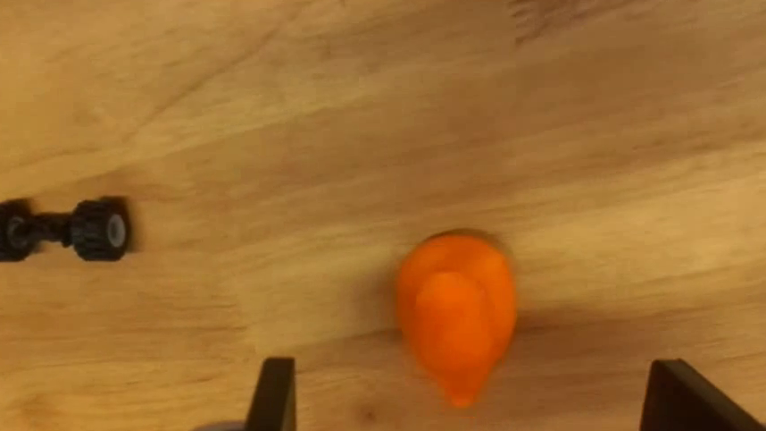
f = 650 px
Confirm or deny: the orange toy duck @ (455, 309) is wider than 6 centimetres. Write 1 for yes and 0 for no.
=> 0
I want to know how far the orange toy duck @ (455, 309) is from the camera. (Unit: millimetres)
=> The camera is 196 millimetres from the orange toy duck @ (455, 309).
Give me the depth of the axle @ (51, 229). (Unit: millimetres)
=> The axle @ (51, 229) sits about 221 millimetres away.
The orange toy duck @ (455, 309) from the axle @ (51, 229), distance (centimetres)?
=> approx 14 centimetres
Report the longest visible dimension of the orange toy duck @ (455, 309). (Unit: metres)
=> 0.06 metres end to end.
